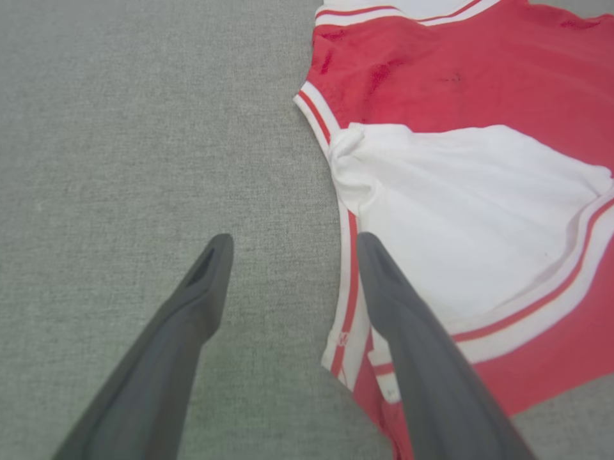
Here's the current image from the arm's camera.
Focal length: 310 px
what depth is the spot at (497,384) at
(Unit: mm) Around 120 millimetres
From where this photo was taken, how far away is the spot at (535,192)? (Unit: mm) Around 159 millimetres
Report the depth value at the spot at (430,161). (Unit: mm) Around 164 millimetres
